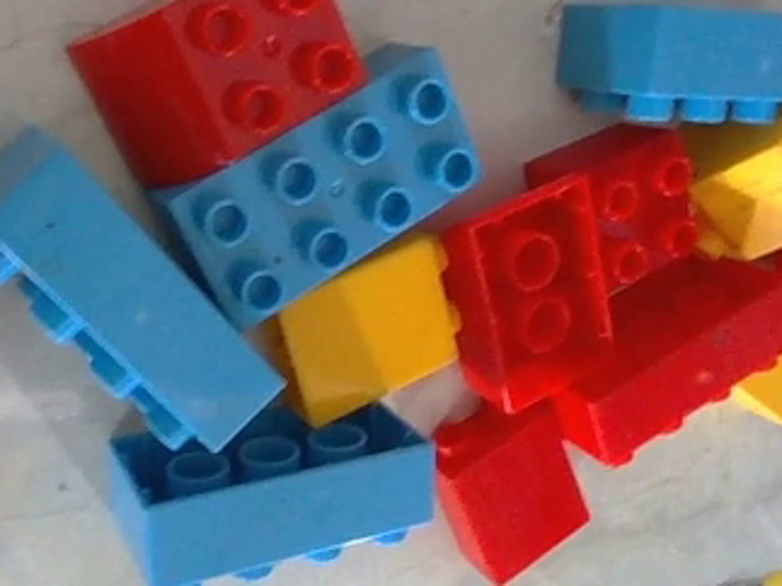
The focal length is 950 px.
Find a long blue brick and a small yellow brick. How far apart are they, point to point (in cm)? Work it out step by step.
Long blue brick: pixel (645, 61), depth ~ 20.1 cm
Small yellow brick: pixel (374, 328), depth ~ 20.6 cm
Difference in the image plane ~ 8.1 cm
Depth difference = 20.6 - 20.1 = 0.5 cm
Total distance = sqrt(difference in the image plane**2 + depth difference**2) = sqrt(8.1**2 + 0.5**2) = 8.1 cm
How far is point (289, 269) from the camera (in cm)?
19.1
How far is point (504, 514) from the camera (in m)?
0.234
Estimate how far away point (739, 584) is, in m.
0.301
